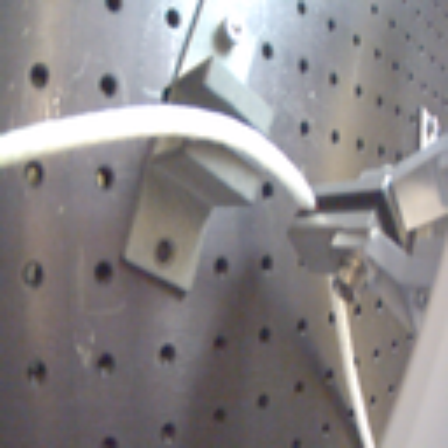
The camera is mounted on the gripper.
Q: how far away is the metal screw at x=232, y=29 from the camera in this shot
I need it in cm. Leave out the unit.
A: 14.1
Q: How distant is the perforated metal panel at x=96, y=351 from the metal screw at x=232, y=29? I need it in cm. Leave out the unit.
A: 10.6
